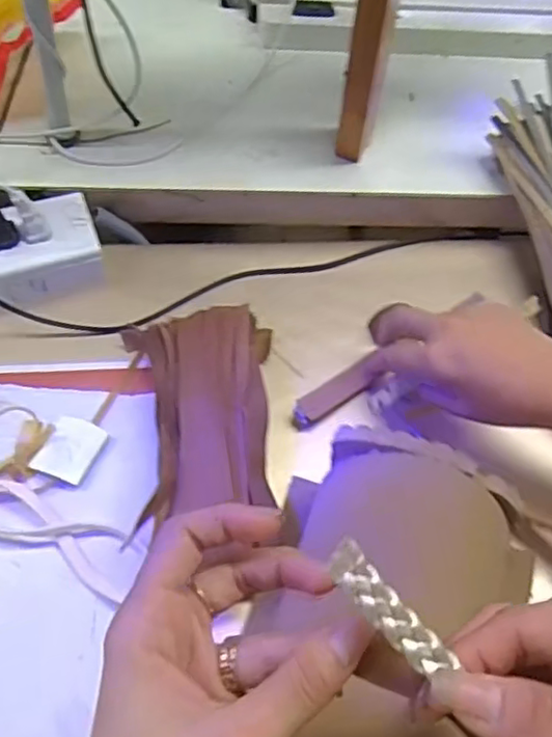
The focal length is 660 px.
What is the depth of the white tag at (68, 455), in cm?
44.5
